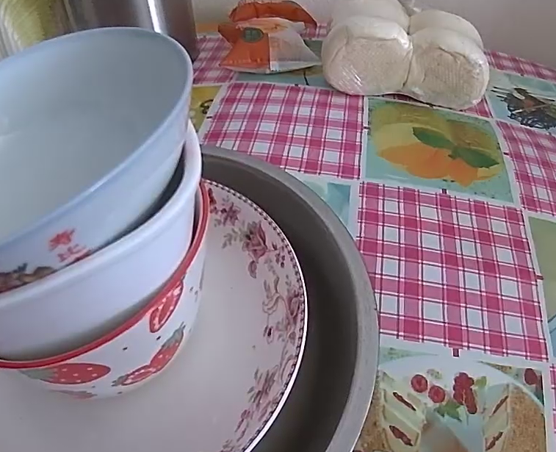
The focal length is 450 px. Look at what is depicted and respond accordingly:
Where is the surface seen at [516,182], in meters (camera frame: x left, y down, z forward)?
(-0.186, -0.044, 0.322)

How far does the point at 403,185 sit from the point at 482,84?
0.466ft

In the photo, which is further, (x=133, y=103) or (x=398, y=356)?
(x=398, y=356)

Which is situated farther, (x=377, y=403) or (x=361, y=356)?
(x=377, y=403)

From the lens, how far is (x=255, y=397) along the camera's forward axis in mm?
167

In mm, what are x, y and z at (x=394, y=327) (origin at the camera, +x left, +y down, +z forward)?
(-64, 54, 238)

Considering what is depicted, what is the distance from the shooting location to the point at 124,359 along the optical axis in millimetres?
138

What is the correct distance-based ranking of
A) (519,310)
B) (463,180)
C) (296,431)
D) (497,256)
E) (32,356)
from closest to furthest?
(32,356) → (296,431) → (519,310) → (497,256) → (463,180)

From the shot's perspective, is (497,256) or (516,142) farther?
(516,142)

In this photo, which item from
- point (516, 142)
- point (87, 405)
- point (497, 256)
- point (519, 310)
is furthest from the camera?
point (516, 142)

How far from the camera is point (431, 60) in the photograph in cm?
35.7

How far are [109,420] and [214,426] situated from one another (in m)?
0.050

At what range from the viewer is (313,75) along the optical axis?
0.426 m

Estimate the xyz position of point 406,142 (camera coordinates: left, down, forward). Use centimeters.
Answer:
(-10.1, -7.1, 34.9)

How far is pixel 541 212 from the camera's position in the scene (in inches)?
11.91

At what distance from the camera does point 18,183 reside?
0.141 m

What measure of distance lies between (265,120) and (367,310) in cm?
23.3

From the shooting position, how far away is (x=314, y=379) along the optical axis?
15.8cm

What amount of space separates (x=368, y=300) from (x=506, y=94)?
37.0 cm

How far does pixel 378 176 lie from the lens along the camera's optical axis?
324mm

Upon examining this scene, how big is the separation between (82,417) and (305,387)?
0.339 feet

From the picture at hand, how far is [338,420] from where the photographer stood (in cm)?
14.4

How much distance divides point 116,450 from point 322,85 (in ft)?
1.157
